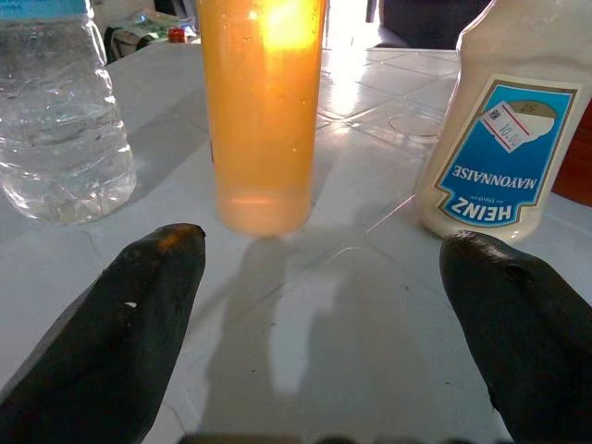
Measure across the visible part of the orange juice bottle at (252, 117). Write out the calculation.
Real size ~ 4.8 cm
Opposite edges: (209, 117), (315, 117)
Size in the image = 315 - 209 = 106 px
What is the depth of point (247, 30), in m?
0.139
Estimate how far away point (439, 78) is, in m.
0.481
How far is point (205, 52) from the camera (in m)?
0.151
